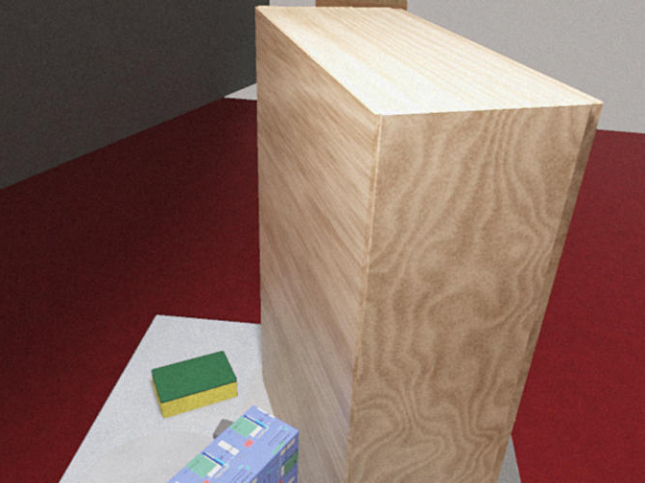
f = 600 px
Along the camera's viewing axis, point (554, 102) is 40.9 cm out.
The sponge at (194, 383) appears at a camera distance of 88.2 cm.
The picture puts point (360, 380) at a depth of 47.8 cm.
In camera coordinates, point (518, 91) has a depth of 42.7 cm.
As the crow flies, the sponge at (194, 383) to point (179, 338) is 15.8 cm.
